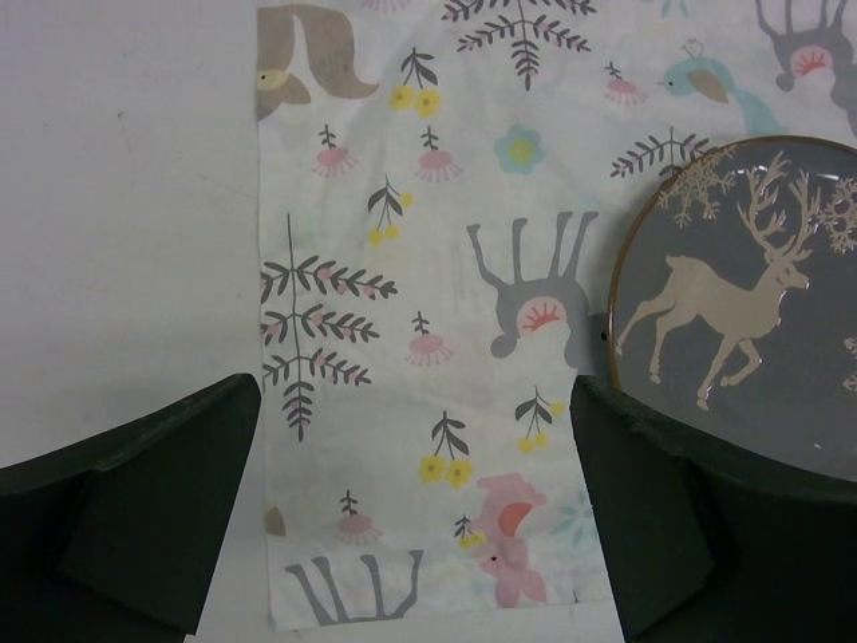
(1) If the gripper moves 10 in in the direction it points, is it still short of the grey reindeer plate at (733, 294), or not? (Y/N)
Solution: N
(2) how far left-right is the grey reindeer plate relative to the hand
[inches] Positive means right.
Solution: +6.8
